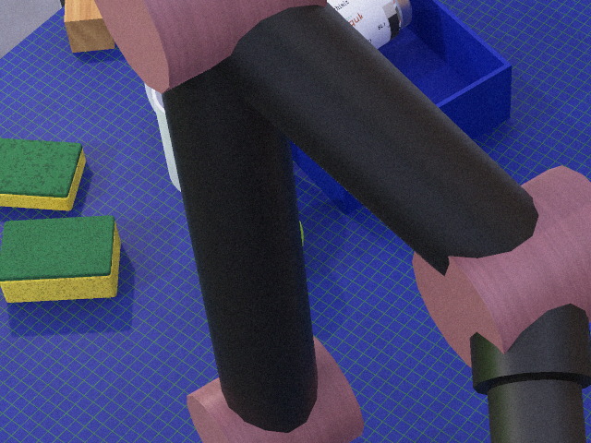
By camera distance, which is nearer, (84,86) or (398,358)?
(398,358)

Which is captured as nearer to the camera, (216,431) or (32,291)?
(216,431)

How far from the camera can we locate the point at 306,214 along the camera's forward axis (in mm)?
1583

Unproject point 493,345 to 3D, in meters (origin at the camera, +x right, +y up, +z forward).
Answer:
(0.115, -0.072, 0.964)

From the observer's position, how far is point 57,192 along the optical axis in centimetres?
159.0

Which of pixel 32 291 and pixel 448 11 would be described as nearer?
pixel 32 291

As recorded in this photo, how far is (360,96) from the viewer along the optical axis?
909 mm

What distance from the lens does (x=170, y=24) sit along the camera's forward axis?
2.791 feet

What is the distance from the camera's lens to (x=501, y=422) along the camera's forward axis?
0.959 meters

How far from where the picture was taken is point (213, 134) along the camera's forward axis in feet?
3.120

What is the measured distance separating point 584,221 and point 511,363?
0.095 m

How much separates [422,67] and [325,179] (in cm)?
19.0

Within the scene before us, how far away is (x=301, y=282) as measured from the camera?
110.3 cm

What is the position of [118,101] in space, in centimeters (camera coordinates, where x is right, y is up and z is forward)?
(-18.0, 12.3, 169.5)

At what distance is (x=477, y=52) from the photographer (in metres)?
1.617

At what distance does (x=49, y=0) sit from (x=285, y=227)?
6.531ft

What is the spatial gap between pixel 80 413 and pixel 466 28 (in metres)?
0.527

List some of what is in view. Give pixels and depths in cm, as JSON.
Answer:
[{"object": "sponge", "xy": [59, 258], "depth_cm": 152.2}]
